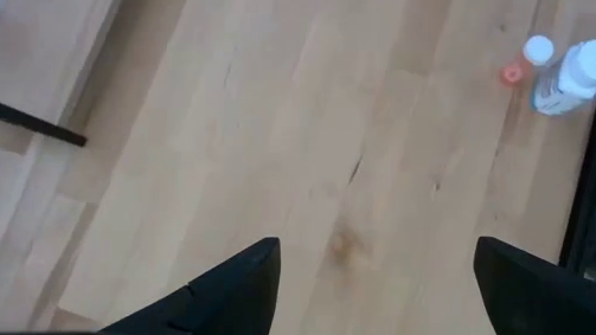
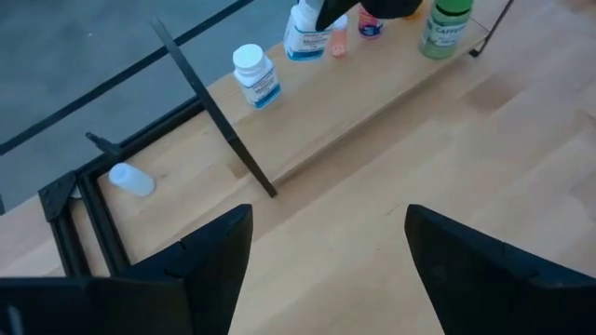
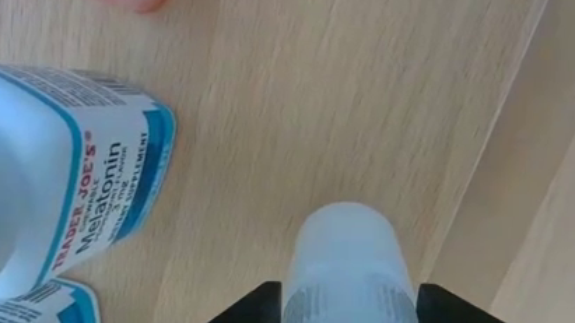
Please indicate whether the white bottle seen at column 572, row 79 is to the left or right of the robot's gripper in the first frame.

right

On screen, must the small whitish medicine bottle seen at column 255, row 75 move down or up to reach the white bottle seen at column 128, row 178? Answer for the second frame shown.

down

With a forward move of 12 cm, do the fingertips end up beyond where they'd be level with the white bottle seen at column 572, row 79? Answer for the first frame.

no

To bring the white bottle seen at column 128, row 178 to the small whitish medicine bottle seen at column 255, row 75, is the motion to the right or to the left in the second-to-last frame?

right

